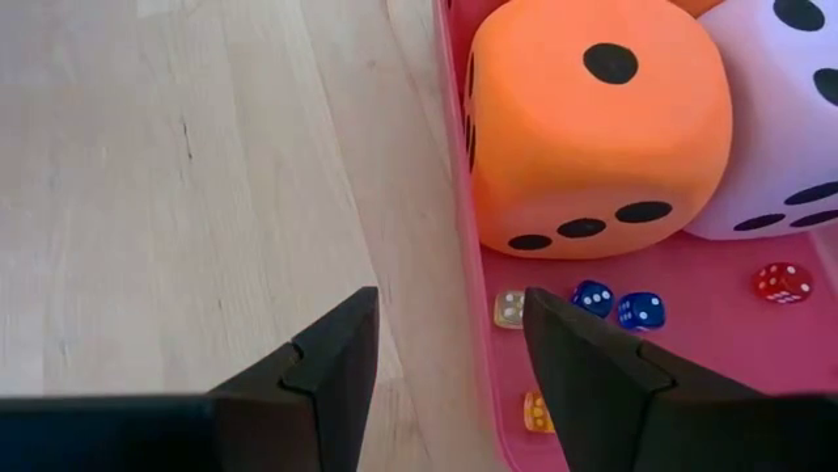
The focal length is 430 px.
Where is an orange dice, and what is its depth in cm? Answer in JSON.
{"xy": [597, 98], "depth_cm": 12.7}
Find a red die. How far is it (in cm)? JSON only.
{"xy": [783, 279], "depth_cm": 18.2}
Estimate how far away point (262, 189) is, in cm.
20.4
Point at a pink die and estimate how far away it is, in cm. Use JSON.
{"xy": [775, 198], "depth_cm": 15.2}
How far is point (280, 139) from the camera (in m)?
0.215
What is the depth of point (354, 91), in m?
0.228
